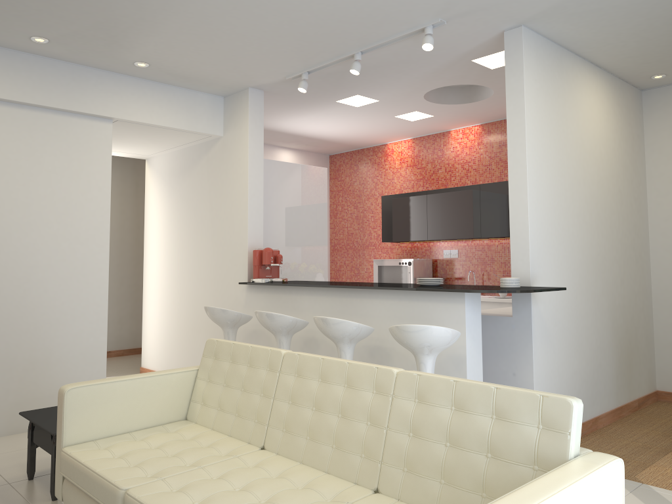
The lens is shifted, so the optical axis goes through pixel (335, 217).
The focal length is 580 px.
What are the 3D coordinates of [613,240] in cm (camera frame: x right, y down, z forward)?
(256, 21, 536)

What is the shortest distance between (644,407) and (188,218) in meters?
5.12

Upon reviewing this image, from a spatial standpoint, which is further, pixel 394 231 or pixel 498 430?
pixel 394 231

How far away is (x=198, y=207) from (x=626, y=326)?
455cm

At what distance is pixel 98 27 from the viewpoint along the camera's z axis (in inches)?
175

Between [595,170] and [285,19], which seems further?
[595,170]

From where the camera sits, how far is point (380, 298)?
448 centimetres

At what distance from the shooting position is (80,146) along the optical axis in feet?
17.4

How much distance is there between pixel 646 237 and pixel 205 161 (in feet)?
15.5

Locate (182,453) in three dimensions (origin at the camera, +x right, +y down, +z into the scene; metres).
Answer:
(-0.77, 1.18, 2.91)

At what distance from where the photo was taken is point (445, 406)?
2.29 meters

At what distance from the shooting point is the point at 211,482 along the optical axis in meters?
2.51

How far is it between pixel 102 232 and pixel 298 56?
95.4 inches

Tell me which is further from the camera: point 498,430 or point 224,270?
point 224,270

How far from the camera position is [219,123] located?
6.23 meters

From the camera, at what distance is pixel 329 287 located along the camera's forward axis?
4759 millimetres

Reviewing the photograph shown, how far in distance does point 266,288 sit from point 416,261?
108 inches

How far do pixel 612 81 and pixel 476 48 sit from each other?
162cm

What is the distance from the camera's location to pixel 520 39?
14.5ft

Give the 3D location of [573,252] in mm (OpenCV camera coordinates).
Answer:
(1948, 284, 4770)

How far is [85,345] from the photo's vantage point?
5.21 m

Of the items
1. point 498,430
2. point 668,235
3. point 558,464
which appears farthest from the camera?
point 668,235

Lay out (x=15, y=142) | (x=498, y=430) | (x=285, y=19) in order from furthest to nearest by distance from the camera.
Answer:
(x=15, y=142) → (x=285, y=19) → (x=498, y=430)
